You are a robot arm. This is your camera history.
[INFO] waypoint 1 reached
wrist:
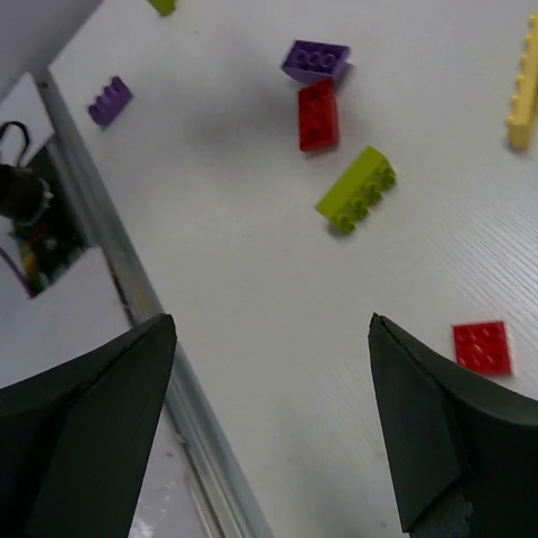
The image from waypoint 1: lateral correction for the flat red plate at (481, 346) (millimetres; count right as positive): 124
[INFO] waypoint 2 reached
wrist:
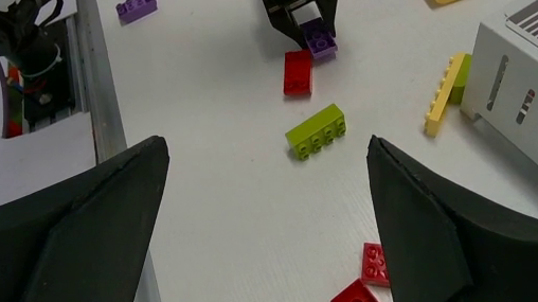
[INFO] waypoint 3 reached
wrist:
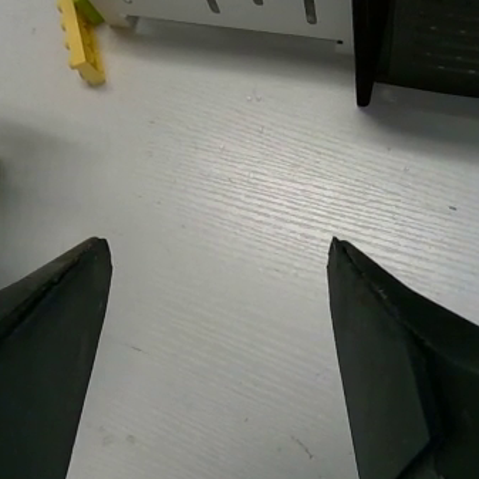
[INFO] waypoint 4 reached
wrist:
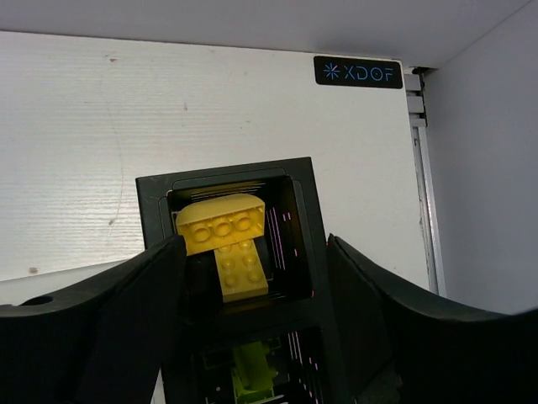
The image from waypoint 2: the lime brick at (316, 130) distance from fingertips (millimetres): 288
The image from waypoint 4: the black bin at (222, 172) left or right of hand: left
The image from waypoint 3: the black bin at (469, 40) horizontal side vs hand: right
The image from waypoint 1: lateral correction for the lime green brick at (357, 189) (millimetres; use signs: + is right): 55
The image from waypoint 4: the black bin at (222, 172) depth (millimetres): 196
